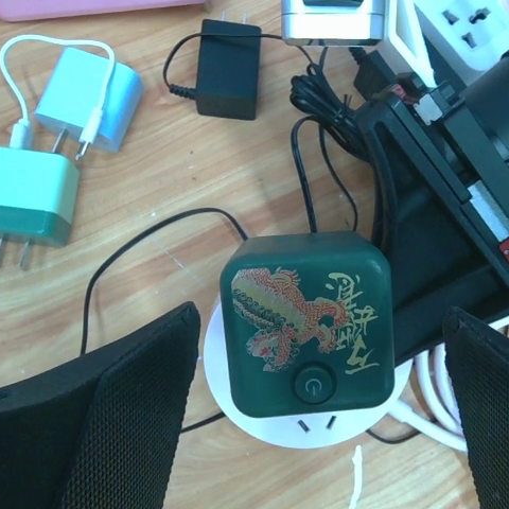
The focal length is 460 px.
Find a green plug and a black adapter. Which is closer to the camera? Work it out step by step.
Green plug: pixel (28, 180), depth: about 22.8 cm
Black adapter: pixel (228, 53), depth: about 26.2 cm
Comparison: 22.8 < 26.2
Closer to the camera: green plug
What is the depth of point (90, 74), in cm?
24.2
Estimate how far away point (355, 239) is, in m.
0.17
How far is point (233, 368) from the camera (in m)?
0.15
